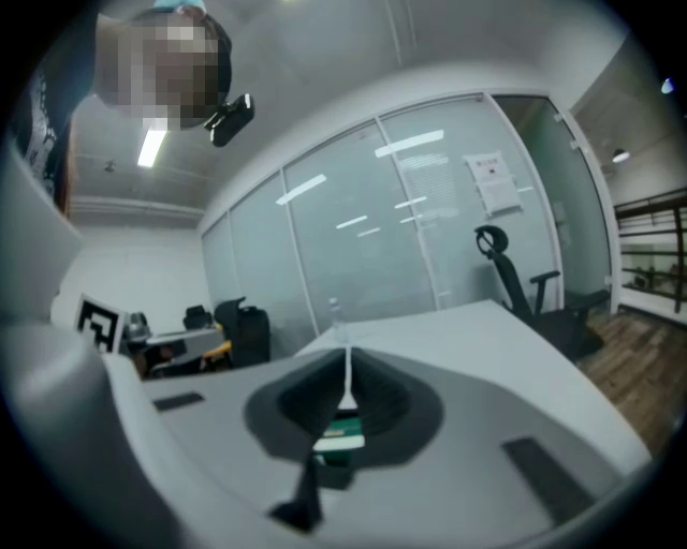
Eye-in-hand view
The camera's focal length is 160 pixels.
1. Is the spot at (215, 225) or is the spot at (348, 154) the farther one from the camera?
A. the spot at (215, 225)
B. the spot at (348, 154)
A. the spot at (215, 225)
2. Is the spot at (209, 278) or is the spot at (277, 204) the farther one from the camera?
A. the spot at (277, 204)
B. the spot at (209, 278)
B. the spot at (209, 278)
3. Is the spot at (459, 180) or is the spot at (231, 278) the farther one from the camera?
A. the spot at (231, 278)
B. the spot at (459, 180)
A. the spot at (231, 278)
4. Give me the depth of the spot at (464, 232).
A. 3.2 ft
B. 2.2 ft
A. 3.2 ft
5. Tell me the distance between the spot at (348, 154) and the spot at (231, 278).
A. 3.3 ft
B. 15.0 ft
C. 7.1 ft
C. 7.1 ft
